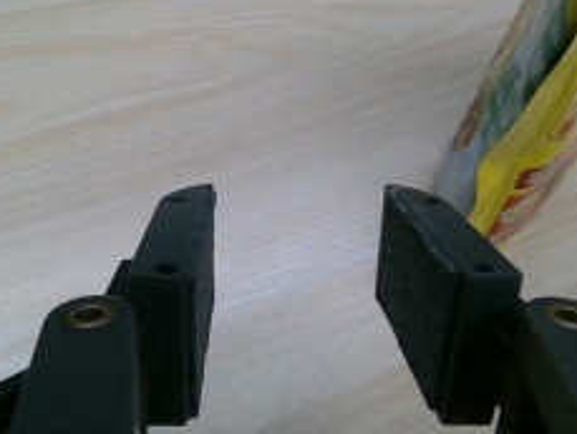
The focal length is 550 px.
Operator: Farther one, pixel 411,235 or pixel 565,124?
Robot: Pixel 565,124.
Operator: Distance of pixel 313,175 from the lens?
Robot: 18.8 cm.
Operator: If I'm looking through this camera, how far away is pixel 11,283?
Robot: 14.8 cm.
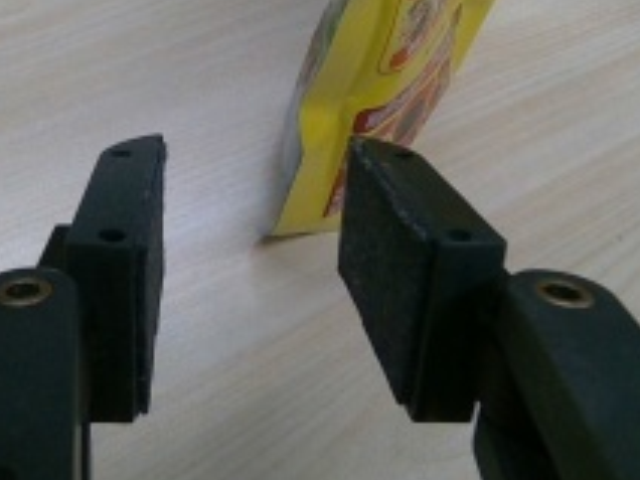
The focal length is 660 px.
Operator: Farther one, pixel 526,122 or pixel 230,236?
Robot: Pixel 526,122.
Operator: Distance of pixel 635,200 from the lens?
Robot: 21.4 cm.
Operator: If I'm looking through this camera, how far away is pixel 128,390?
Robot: 8.3 cm.
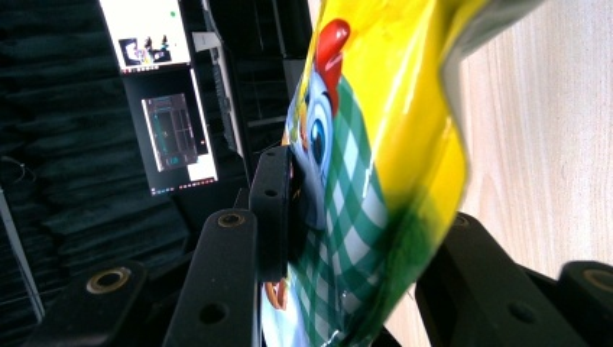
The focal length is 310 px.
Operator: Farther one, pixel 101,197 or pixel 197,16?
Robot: Pixel 101,197.
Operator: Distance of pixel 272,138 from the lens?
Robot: 188.4 cm.
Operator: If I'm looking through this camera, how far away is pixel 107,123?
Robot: 199.3 cm.
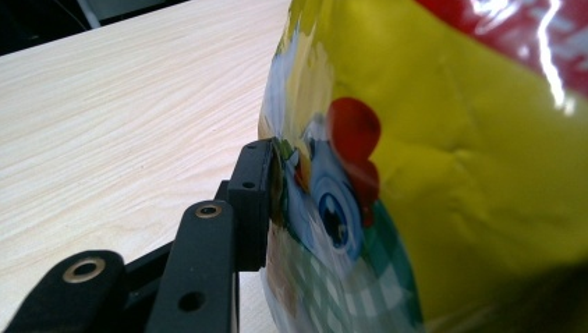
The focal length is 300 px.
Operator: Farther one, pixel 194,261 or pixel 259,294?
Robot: Pixel 259,294.
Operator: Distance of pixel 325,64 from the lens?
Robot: 6.7 cm.
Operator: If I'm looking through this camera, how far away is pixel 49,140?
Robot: 26.2 cm.
